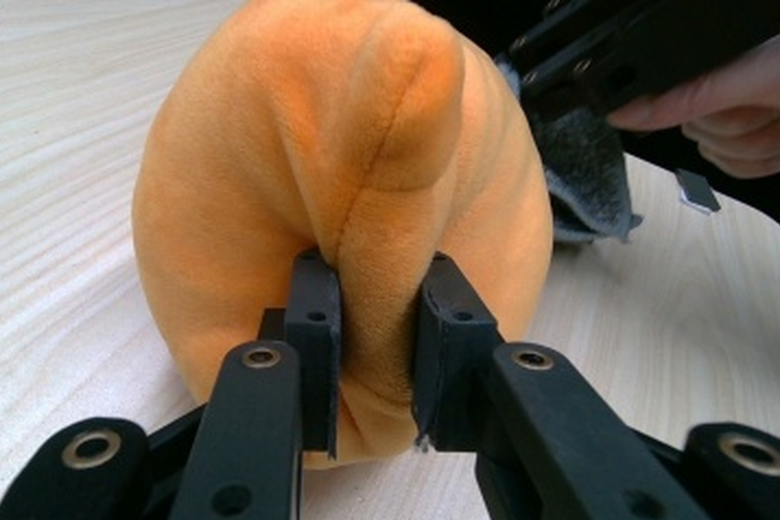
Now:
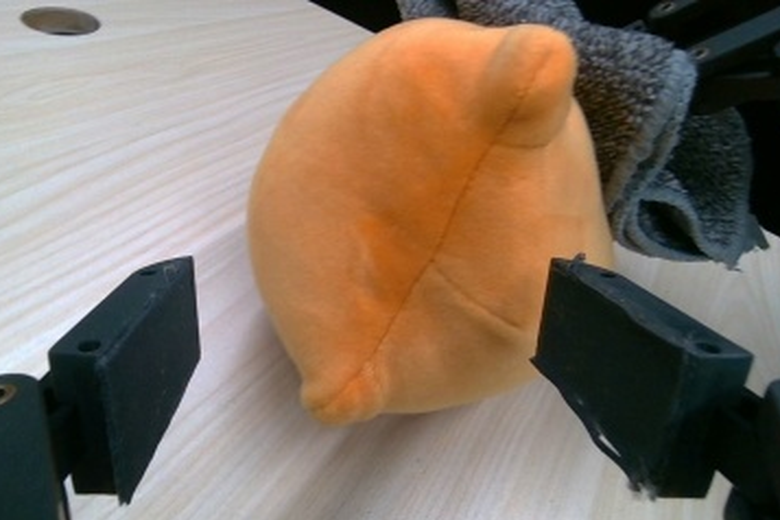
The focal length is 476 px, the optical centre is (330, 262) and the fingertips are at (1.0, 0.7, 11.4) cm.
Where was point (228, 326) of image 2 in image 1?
[127, 361]
